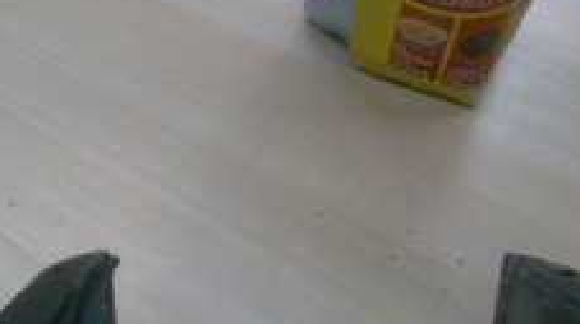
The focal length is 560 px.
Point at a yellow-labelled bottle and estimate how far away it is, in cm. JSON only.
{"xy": [433, 6], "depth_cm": 16.0}
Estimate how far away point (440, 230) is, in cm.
16.5
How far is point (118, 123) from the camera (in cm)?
18.8
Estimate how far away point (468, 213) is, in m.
0.17
